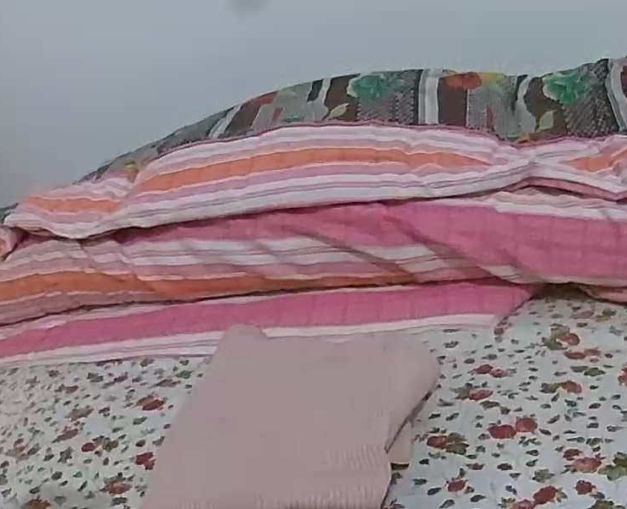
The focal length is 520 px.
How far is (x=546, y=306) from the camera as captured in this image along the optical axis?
588mm

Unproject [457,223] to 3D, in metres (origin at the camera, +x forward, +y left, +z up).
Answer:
(0.581, -0.161, 0.038)

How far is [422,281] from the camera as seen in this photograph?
629mm

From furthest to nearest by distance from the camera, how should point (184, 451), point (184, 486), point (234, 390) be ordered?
point (234, 390)
point (184, 451)
point (184, 486)

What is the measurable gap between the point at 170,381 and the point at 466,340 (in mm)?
340

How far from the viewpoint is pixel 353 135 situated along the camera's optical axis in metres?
0.679

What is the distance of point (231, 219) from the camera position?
667 mm

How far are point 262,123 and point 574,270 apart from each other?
18.72 inches

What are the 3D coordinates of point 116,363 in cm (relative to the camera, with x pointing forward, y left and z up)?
(64.3, 26.3, -12.6)

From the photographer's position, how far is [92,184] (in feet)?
2.702

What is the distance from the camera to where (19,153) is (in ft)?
3.662

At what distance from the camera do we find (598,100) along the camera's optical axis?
623 millimetres

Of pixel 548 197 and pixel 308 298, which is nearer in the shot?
pixel 548 197

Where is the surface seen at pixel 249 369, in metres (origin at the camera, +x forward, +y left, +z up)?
(0.503, 0.064, -0.109)

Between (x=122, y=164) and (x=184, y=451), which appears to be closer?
(x=184, y=451)

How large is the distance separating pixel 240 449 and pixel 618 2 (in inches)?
31.86

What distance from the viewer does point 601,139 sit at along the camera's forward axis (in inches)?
24.18

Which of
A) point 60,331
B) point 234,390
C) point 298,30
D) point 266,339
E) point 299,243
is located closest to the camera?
point 234,390

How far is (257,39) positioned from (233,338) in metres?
0.545

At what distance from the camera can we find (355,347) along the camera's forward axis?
519mm

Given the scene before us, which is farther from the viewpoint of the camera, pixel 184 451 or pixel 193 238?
pixel 193 238

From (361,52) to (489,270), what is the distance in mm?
434

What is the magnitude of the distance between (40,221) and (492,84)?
703mm
